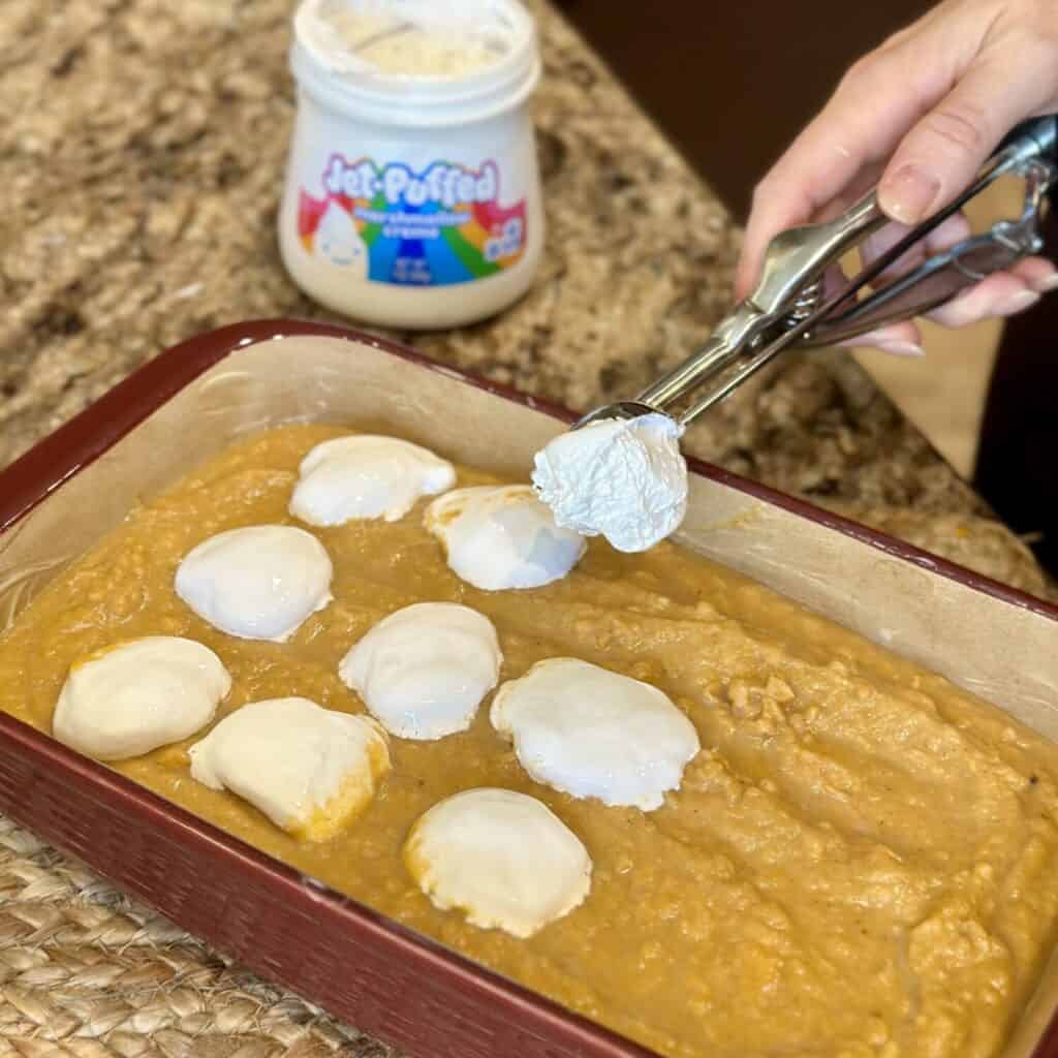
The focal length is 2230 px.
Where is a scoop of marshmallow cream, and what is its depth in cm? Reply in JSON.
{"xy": [596, 733], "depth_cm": 55.2}
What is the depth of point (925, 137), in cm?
58.6
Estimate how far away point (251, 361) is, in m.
0.63
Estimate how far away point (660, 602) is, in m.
0.60
